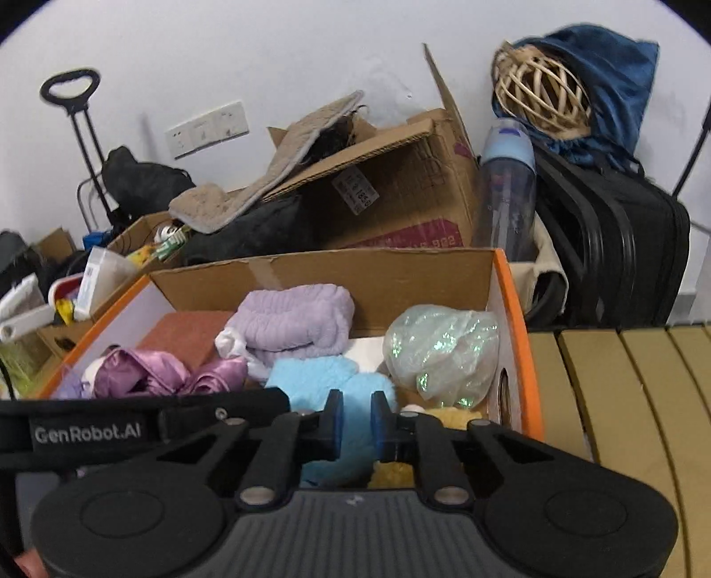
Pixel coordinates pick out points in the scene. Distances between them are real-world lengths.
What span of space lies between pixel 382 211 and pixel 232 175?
0.587m

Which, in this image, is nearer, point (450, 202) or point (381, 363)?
point (381, 363)

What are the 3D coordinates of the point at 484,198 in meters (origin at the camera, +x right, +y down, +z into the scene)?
(0.142, -0.137, 0.332)

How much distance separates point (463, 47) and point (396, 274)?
631 millimetres

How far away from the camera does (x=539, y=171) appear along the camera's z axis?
0.307 metres

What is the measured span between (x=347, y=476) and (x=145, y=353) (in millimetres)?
165

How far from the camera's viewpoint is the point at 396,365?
0.182m

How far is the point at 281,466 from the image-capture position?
6.8cm

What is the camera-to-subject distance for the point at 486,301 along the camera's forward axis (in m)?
0.224

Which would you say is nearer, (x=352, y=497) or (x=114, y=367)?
(x=352, y=497)

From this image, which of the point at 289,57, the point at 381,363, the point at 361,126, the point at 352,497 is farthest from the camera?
the point at 289,57

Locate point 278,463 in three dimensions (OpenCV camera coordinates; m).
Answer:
(-0.018, 0.032, 0.069)

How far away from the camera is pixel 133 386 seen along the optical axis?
0.622ft

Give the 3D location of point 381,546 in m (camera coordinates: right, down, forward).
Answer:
(0.004, 0.035, 0.044)

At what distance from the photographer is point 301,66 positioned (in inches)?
22.46

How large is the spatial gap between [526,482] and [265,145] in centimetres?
84.1

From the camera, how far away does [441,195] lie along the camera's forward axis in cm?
34.6

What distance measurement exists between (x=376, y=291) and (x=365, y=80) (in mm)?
600

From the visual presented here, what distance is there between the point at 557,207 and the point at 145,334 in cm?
42.9

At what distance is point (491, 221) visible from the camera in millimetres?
320

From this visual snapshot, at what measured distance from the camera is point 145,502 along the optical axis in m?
0.046

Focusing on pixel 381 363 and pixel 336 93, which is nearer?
pixel 381 363

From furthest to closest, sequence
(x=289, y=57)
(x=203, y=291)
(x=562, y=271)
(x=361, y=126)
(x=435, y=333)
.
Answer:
1. (x=289, y=57)
2. (x=361, y=126)
3. (x=203, y=291)
4. (x=562, y=271)
5. (x=435, y=333)
